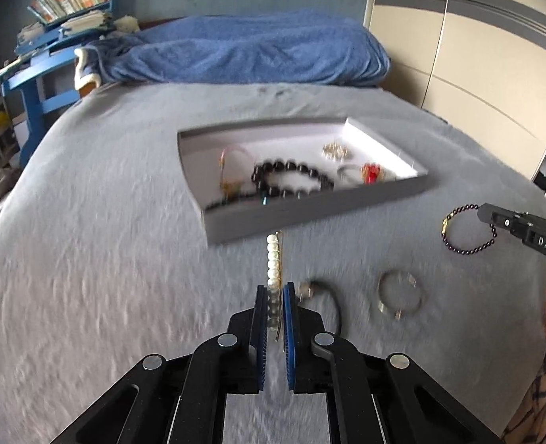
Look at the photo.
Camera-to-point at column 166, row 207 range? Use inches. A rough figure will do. ~9 inches
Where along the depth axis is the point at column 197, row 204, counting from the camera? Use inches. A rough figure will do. ~7 inches
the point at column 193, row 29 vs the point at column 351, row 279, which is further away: The point at column 193, row 29
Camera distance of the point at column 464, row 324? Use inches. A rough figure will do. ~6 inches
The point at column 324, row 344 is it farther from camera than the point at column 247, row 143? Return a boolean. False
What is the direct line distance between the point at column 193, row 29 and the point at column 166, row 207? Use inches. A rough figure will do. ~44 inches
